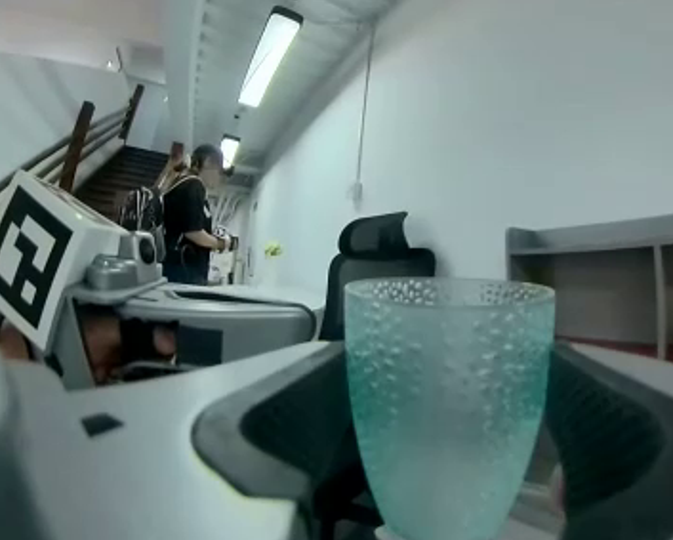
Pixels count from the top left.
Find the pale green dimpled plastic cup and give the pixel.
<450, 411>
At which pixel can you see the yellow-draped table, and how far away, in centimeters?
Not in the image.
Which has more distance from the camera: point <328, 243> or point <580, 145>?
Point <328, 243>.
